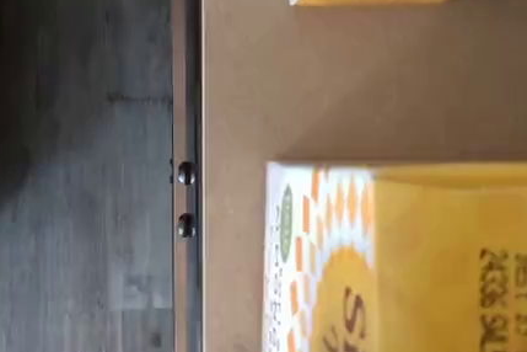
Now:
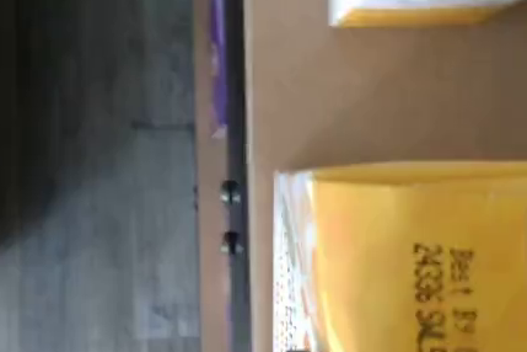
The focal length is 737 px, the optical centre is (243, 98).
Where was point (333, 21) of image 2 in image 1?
[292, 0]
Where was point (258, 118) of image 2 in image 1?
[214, 100]
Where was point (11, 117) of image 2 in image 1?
out of view
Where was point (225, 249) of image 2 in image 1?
[181, 231]
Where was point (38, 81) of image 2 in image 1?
[12, 52]
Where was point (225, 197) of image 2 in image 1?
[182, 179]
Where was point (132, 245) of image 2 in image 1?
[107, 219]
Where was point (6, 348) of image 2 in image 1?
out of view
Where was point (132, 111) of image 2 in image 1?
[108, 84]
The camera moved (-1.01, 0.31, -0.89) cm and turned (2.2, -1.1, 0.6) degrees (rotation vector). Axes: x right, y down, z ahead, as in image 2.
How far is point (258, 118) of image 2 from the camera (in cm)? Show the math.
Same point in image 1: (214, 100)
Lens distortion: small
Without the rotation = (214, 100) rotated by (-2.2, 1.1, -0.6) degrees = (228, 129)
Disparity in x = 228 - 258 = -30 px
Pixels from centre = 228 - 243 = -15 px
Depth = (focal length × move right - pixels from centre × move ahead) / disparity = (737 × (-1.01) - (-15) × (-0.89)) / (-30) = (-744.37 - 13.35) / (-30) = -757.72 / (-30) = 25.3 cm
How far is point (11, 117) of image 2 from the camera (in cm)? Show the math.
Same point in image 1: out of view, so can't triangulate
Depth by eye ≈ 96.0 cm
